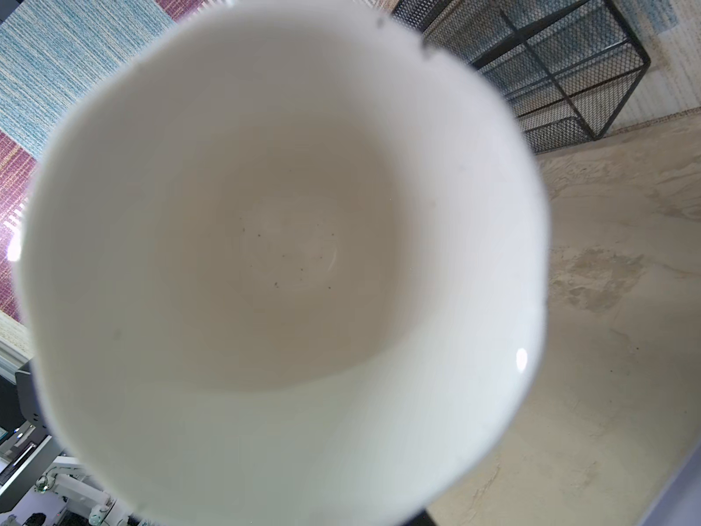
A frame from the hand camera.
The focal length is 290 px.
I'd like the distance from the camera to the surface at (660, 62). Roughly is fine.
About 45 cm.
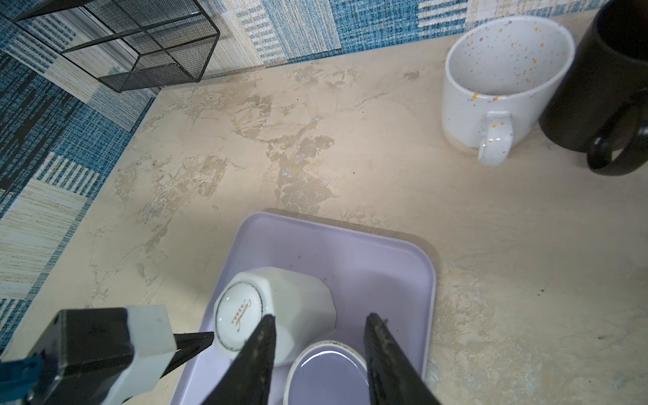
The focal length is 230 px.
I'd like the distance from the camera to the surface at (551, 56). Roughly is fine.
About 20 cm.
